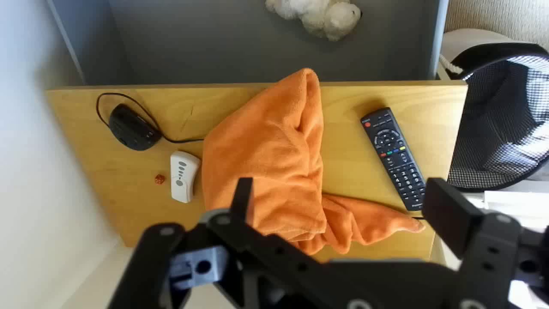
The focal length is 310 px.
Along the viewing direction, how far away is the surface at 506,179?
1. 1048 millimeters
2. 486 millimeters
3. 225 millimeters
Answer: 1
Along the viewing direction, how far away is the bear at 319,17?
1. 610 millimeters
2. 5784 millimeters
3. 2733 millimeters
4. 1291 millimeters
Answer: 1
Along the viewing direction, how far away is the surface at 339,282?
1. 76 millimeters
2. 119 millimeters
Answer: 1
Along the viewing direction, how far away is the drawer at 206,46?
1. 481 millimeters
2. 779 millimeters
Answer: 2
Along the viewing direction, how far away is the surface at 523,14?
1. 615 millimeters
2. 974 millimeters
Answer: 2
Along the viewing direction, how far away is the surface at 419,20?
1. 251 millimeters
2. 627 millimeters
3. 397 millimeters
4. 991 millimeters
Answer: 2
